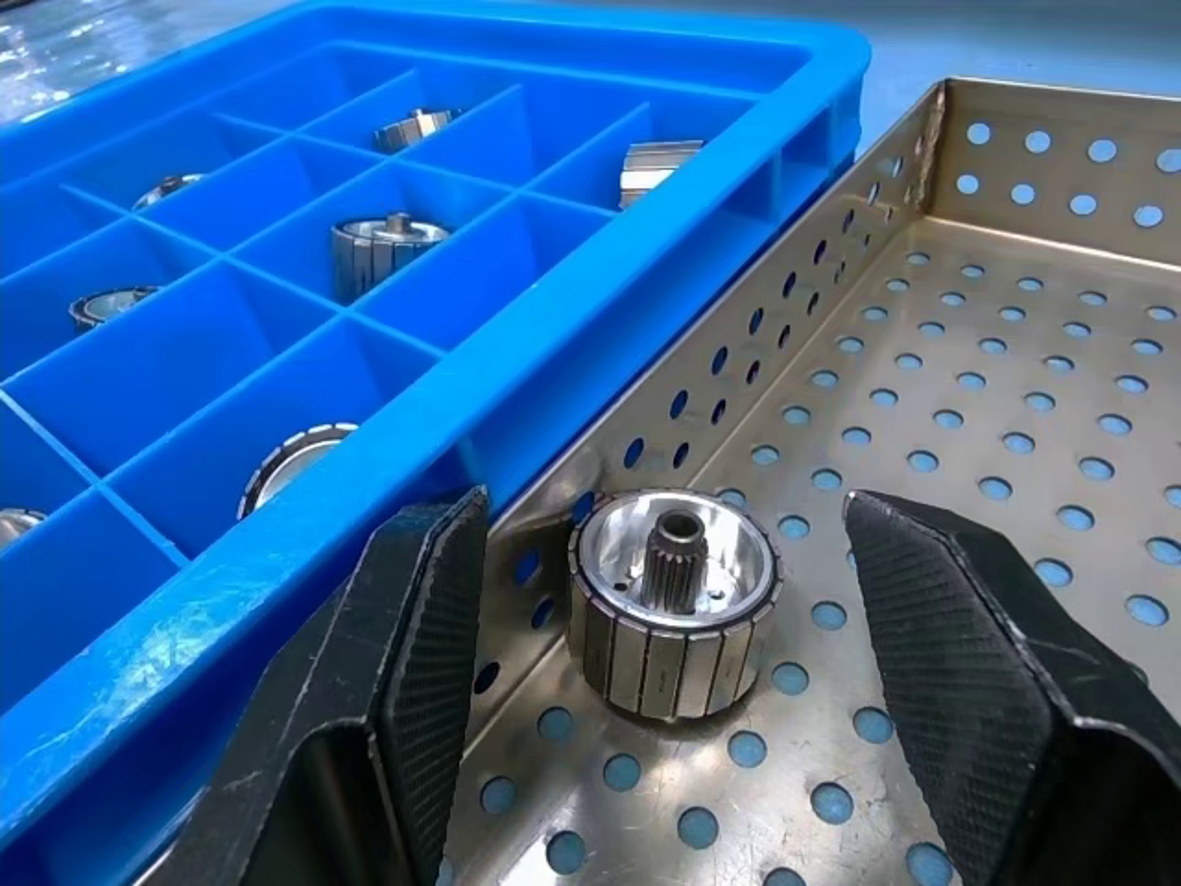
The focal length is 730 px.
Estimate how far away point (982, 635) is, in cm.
6.9
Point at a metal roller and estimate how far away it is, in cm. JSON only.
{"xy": [674, 573], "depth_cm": 11.5}
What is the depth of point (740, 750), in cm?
11.9
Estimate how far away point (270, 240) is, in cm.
18.3
